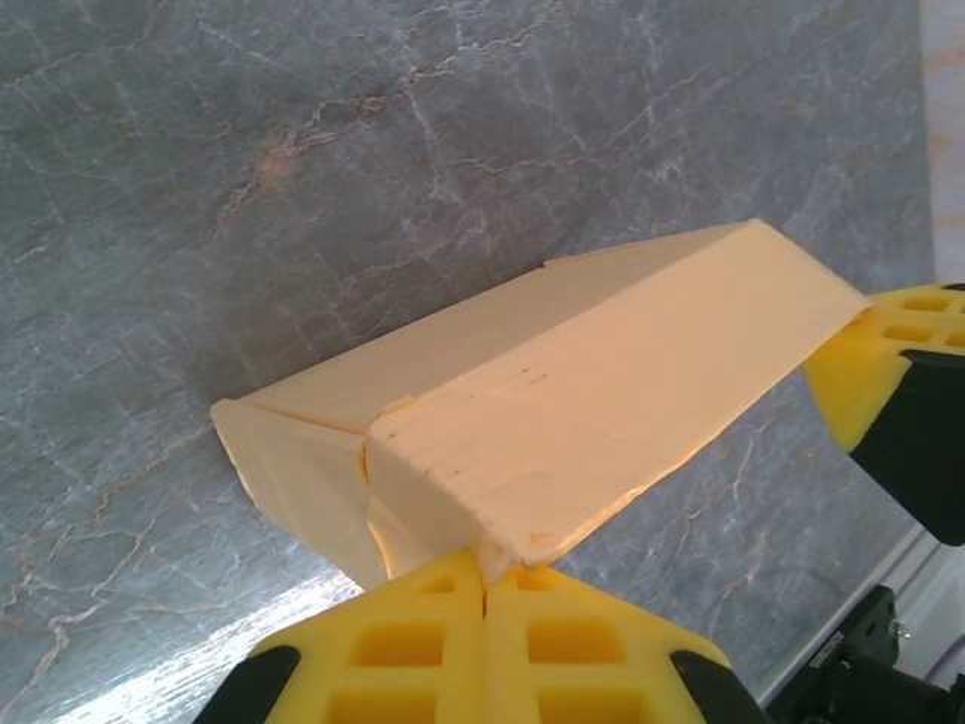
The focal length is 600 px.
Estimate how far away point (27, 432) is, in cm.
16.2
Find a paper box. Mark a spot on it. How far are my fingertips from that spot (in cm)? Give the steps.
Where the fingertips would meet: pixel (482, 583), depth ≈ 9.4 cm
Paper box: pixel (501, 423), depth ≈ 11.2 cm
Forward = object depth - fingertip depth = 11.2 - 9.4 = 1.8 cm
Right of the fingertips ≈ 0.4 cm
Down from the fingertips ≈ -2.3 cm
Total distance = √(forward² + right² + down²) = √(1.8² + 0.4² + (-2.3)²) = 2.9 cm
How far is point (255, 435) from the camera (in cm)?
16.1
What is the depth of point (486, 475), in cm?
10.1
